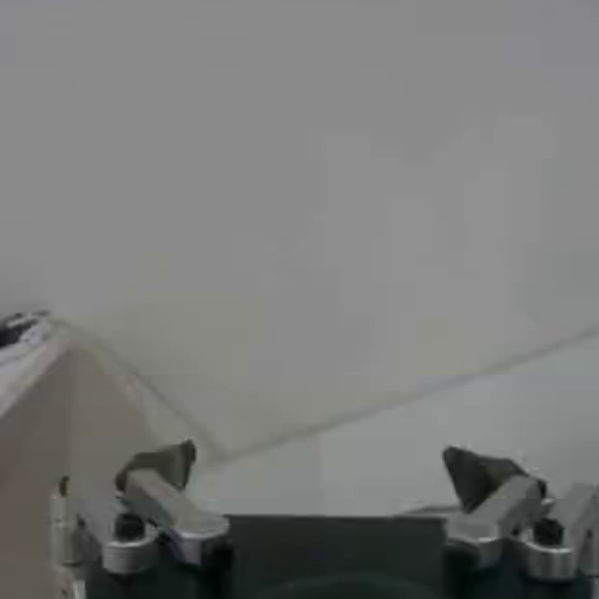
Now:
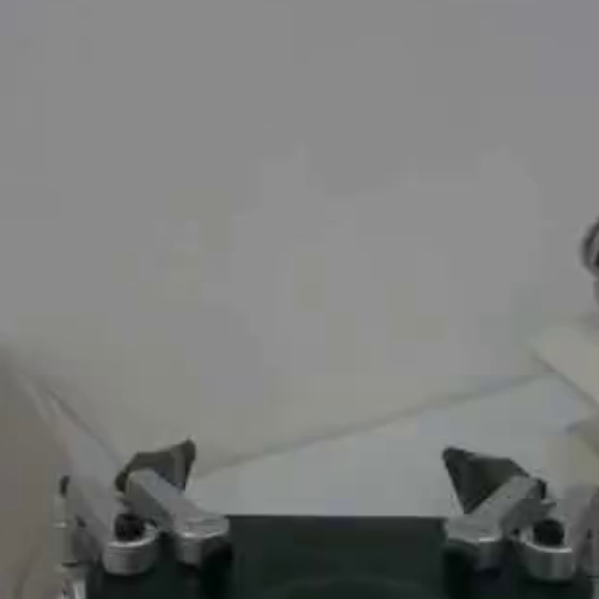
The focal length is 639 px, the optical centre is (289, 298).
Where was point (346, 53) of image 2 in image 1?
[399, 10]
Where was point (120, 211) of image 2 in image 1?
[188, 192]
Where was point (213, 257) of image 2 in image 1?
[281, 230]
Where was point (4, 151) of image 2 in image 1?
[74, 145]
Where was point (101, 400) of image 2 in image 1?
[184, 378]
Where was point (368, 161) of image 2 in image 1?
[429, 119]
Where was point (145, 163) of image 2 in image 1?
[208, 142]
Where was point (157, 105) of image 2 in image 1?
[215, 84]
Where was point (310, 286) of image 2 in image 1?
[379, 251]
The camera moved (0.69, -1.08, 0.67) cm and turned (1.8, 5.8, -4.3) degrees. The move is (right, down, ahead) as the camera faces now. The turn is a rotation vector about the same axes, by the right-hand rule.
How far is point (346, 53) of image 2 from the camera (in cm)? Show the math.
Match in image 1: (399, 10)
Lens distortion: small
Corrected for the turn = (399, 10) rotated by (-1.8, -5.8, 4.3) degrees = (352, 44)
Disparity in y = 44 - 53 = -9 px, too small to triangulate
Depth ≈ 57.3 cm
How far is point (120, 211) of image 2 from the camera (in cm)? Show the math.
Match in image 1: (188, 192)
Lens distortion: small
Corrected for the turn = (188, 192) rotated by (-1.8, -5.8, 4.3) degrees = (129, 201)
Disparity in y = 201 - 211 = -10 px
Pixels from centre = 201 - 298 = -97 px
Depth = (focal length * move down - pixels from centre * move ahead) / disparity = (639 * (-1.08) - (-97) * 0.67) / (-10) = (-690.12 - (-64.99)) / (-10) = -625.13 / (-10) = 62.5 cm
